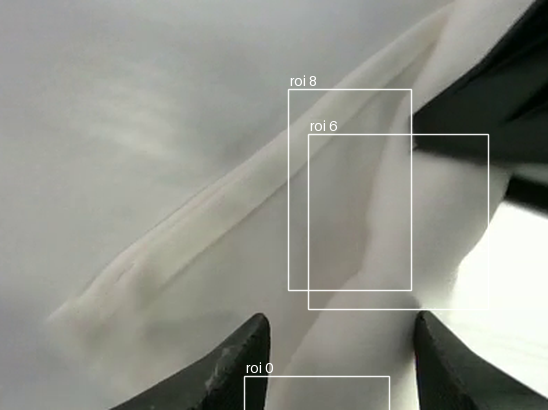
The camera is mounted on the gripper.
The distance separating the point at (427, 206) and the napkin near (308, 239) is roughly 38mm.
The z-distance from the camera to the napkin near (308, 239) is 166mm.
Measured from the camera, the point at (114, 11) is 142mm away.
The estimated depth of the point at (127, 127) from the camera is 144mm.
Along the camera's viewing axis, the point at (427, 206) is 164mm out.
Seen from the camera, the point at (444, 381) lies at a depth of 95mm.
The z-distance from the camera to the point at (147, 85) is 145mm.
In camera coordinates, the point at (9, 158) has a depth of 134mm.
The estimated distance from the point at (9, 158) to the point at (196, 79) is 49mm.
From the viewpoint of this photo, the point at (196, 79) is 150mm away.
